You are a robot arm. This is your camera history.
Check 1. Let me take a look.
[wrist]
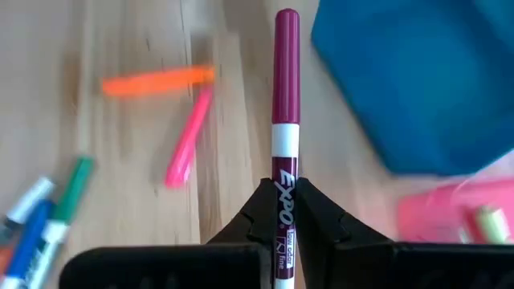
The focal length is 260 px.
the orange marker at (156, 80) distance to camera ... 210 mm
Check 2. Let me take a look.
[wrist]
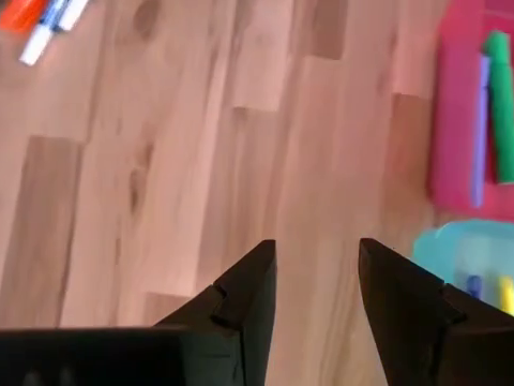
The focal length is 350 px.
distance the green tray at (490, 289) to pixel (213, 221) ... 221 mm
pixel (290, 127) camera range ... 264 mm
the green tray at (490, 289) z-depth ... 254 mm
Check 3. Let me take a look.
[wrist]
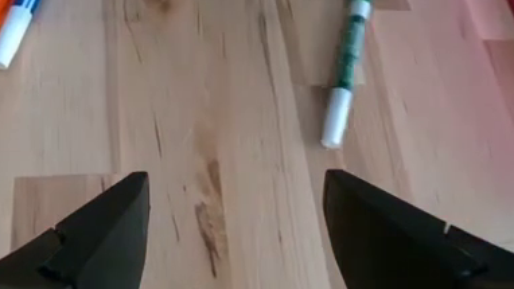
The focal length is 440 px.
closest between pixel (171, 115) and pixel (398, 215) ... pixel (398, 215)
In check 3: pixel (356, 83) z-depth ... 240 mm
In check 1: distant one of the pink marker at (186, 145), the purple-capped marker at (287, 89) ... the pink marker
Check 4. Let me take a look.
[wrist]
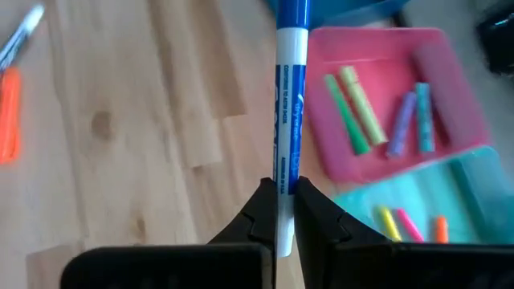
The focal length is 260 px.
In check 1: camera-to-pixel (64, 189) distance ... 185 mm
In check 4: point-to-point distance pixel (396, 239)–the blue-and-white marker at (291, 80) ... 329 mm
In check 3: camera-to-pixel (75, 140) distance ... 183 mm
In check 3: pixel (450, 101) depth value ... 256 mm
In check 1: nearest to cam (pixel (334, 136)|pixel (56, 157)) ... pixel (56, 157)
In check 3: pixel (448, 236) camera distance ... 76 mm
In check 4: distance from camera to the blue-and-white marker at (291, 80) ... 86 mm
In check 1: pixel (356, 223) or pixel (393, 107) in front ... pixel (356, 223)
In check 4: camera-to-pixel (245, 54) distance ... 324 mm
